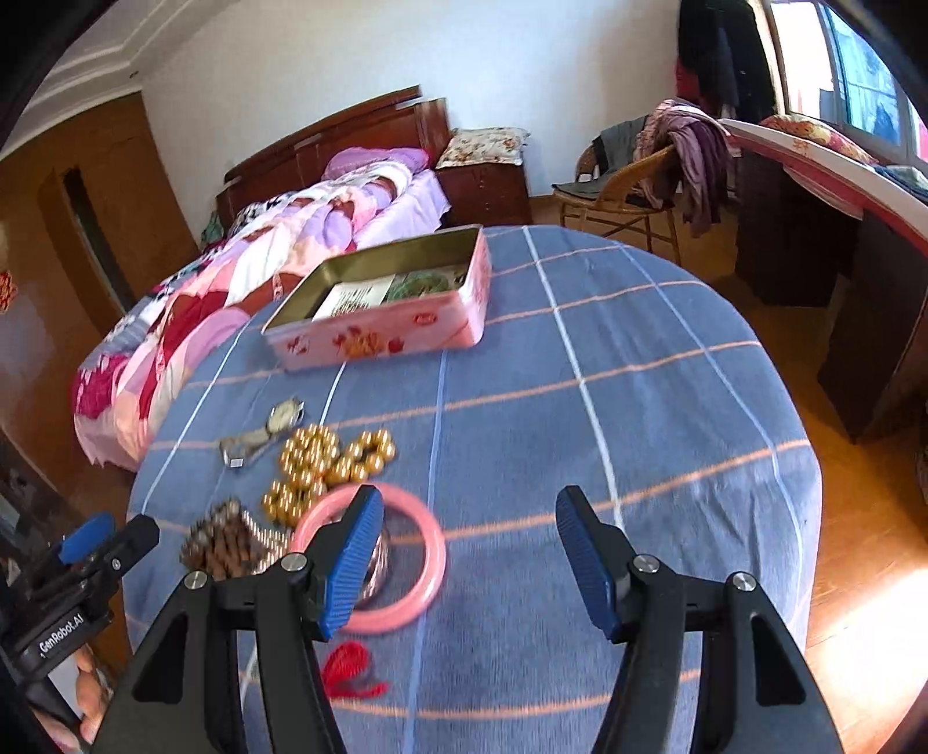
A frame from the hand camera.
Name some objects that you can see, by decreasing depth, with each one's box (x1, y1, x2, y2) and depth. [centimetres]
1. wooden nightstand: [436, 163, 532, 226]; 186.0 cm
2. purple pillow: [321, 147, 429, 180]; 170.7 cm
3. bed: [72, 86, 449, 470]; 149.6 cm
4. wicker chair: [554, 145, 682, 266]; 93.3 cm
5. pink tin box: [262, 226, 491, 371]; 25.2 cm
6. bed: [124, 226, 821, 754]; 21.5 cm
7. pink bangle: [291, 483, 447, 635]; 13.2 cm
8. red yarn: [321, 641, 389, 699]; 11.2 cm

